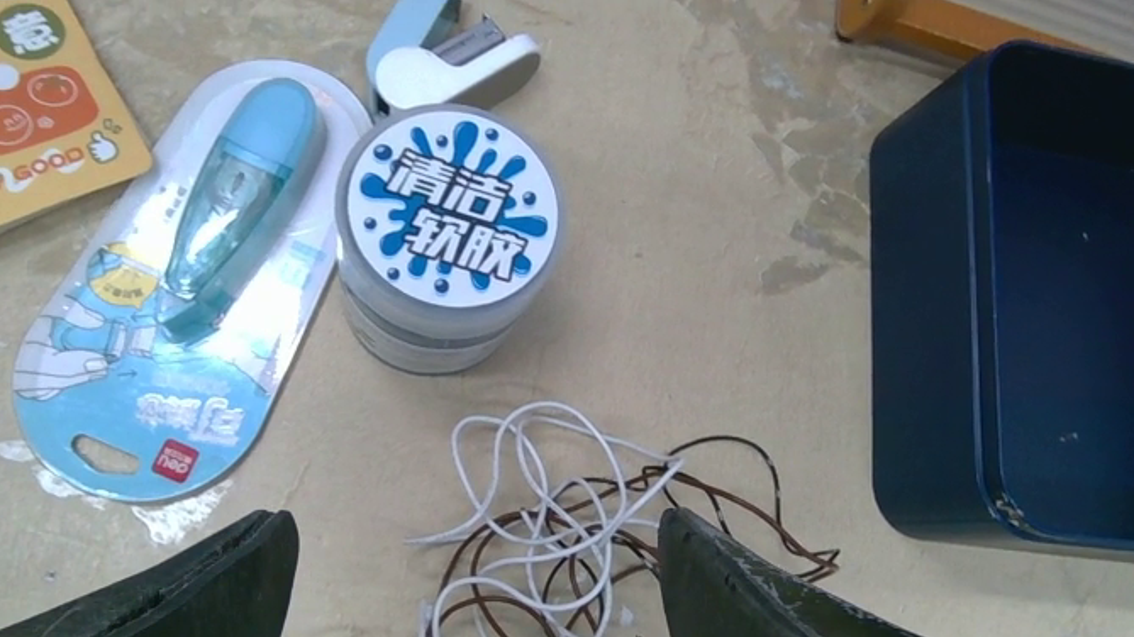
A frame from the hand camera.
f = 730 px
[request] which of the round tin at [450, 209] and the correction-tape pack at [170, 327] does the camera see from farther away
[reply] The correction-tape pack is farther.
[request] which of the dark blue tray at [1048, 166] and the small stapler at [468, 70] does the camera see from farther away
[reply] The dark blue tray is farther.
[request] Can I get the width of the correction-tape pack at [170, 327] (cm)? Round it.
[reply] Somewhere near 8 cm.
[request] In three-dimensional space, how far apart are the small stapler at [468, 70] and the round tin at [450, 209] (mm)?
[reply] Close to 84 mm.
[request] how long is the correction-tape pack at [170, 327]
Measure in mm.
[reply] It comes to about 168 mm.
